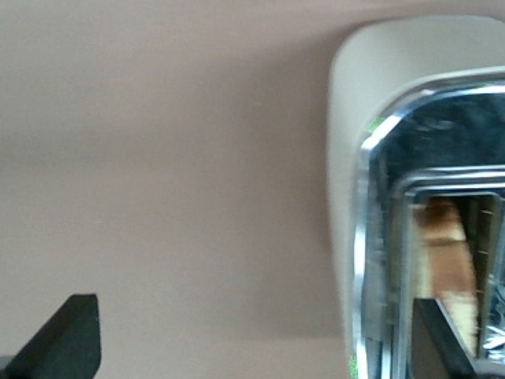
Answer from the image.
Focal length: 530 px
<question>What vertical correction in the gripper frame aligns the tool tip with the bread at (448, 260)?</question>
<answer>You'd move 0.9 in down.</answer>
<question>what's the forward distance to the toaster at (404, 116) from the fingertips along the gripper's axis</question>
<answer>Looks like 3.2 in.</answer>
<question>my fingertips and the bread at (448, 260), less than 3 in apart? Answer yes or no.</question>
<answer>no</answer>
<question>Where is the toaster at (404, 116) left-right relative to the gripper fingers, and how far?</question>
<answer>Roughly 2.4 in right for the toaster at (404, 116).</answer>
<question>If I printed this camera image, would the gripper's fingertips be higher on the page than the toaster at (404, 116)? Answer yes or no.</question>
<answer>No.</answer>
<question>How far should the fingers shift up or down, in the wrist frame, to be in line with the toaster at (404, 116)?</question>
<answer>It's 2.0 in up.</answer>
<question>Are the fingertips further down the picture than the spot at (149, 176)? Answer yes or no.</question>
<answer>Yes.</answer>
